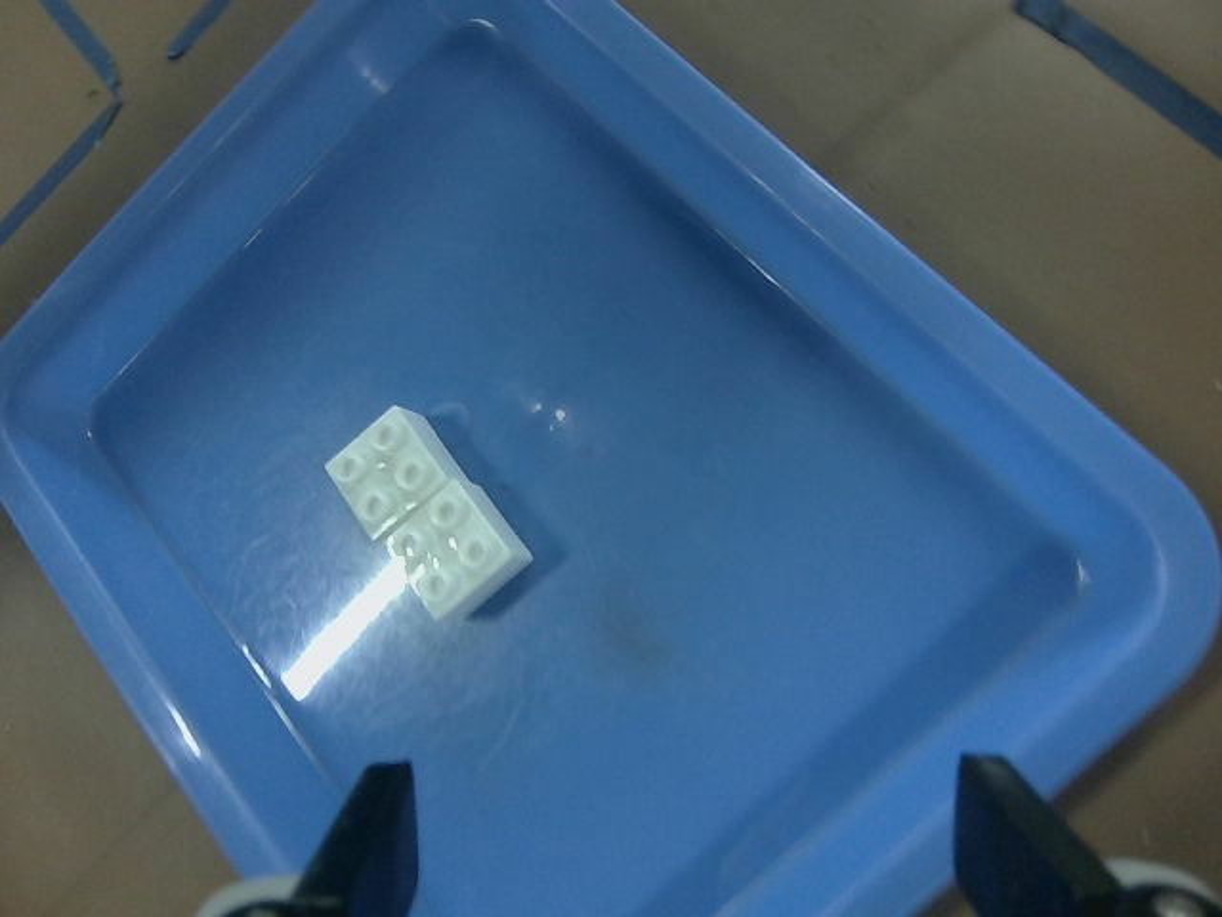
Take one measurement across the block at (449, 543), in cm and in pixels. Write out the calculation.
Real span ≈ 3.4 cm
Edges: (422, 506), (488, 594)
Span in the image = √((488 − 422)² + (594 − 506)²) = 110 px
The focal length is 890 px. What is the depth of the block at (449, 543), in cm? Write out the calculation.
Depth = focal length × real span / span in the image = 890 × 3.4 / 110 = 27.5 cm
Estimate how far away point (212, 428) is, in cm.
32.5
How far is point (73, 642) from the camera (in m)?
0.329
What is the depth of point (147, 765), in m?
0.312
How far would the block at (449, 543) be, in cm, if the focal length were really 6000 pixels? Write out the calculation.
Depth = focal length × real span / span in the image = 6000 × 3.4 / 110 = 185.5 cm
